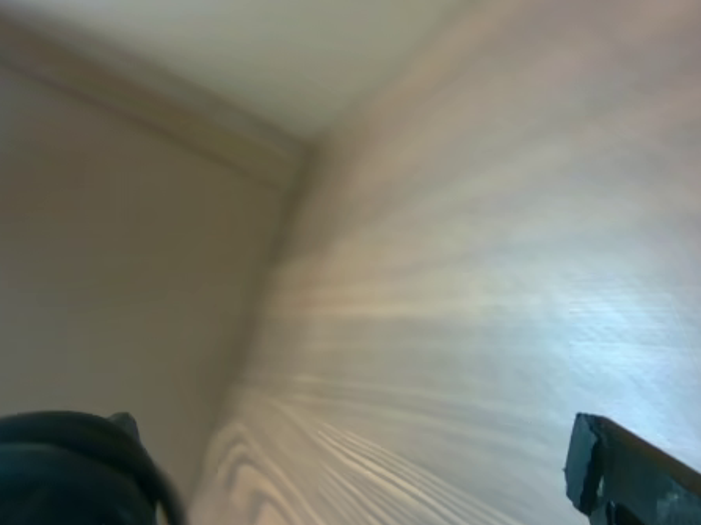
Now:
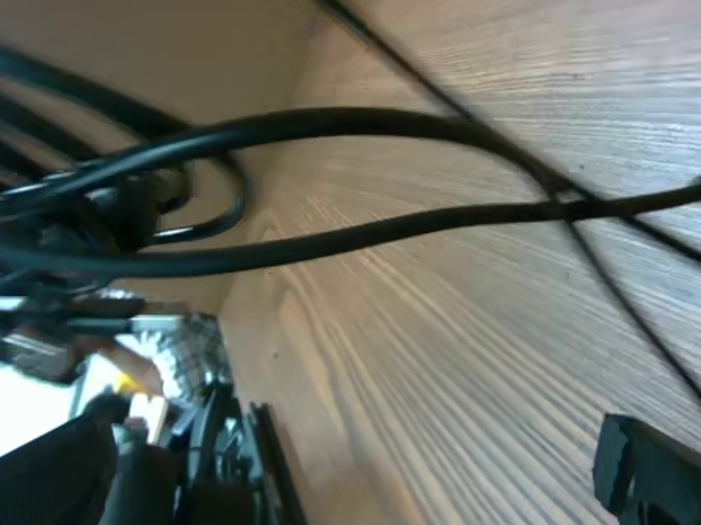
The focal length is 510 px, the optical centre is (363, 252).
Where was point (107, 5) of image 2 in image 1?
[96, 244]
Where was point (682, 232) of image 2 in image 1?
[597, 415]
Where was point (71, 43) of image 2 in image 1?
[57, 276]
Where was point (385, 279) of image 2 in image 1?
[372, 477]
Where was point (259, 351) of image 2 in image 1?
out of view
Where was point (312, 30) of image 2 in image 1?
[274, 259]
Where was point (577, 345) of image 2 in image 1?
[545, 509]
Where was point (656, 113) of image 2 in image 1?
[563, 335]
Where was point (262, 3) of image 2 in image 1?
[231, 239]
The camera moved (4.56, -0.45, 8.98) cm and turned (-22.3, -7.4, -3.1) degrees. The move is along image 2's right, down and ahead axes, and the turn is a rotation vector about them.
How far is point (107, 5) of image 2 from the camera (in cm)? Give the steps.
Same point in image 1: (96, 244)
Lens distortion: small
Without the rotation = (96, 244) rotated by (22.3, 7.4, 3.1) degrees = (162, 26)
Parallax in x = 162 - 107 = 55 px
Pixels from centre = 162 - 363 = -201 px
Depth = (focal length · move right - pixels from centre · move ahead) / parallax = (510 · 4.56 - (-201) · 8.98) / 55 = (2325.6 - (-1804.98)) / 55 = 4130.58 / 55 = 75.1 cm
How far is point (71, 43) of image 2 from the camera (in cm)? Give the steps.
Same point in image 1: (57, 276)
Lens distortion: small
Without the rotation = (57, 276) rotated by (22.3, 7.4, 3.1) degrees = (130, 60)
Parallax in x = 130 - 71 = 59 px
Pixels from centre = 130 - 363 = -233 px
Depth = (focal length · move right - pixels from centre · move ahead) / parallax = (510 · 4.56 - (-233) · 8.98) / 59 = (2325.6 - (-2092.34)) / 59 = 4417.94 / 59 = 74.9 cm
